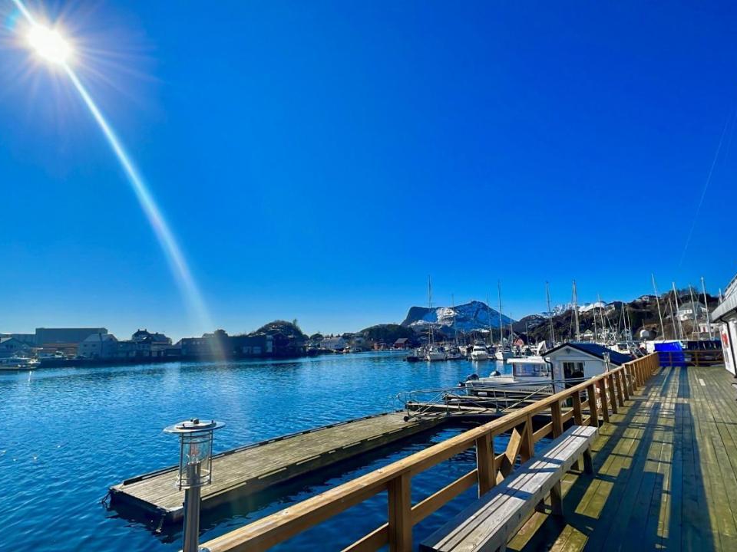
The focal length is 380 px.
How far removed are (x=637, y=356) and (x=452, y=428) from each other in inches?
861

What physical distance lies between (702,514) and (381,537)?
368 cm

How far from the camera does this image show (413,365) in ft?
229

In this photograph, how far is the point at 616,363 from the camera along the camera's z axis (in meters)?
19.2

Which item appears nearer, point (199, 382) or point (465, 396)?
point (465, 396)

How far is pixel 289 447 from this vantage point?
1278 centimetres

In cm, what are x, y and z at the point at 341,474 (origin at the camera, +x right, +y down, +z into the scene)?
(-81, 609, 1163)

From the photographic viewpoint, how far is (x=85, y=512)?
388 inches

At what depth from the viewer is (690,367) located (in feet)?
72.5

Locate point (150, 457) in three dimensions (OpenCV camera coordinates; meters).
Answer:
(-8.34, 7.00, 14.79)

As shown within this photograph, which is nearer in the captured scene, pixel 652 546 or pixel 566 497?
pixel 652 546

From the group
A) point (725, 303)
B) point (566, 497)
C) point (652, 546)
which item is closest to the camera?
point (652, 546)

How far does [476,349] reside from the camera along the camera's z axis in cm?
7287

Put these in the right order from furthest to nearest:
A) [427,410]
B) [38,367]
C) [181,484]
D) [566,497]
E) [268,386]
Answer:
[38,367] > [268,386] > [427,410] > [566,497] > [181,484]

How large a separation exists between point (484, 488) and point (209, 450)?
8.63ft

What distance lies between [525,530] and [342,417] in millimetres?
19321

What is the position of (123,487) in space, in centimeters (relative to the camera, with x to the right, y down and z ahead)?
(-611, 530, 962)

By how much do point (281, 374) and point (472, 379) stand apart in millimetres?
35476

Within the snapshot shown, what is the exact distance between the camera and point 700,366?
23286 mm

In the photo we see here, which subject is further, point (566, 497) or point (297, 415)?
point (297, 415)

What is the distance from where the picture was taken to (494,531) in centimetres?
261

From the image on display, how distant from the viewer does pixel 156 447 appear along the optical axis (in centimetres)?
1632

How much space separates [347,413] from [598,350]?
46.8ft
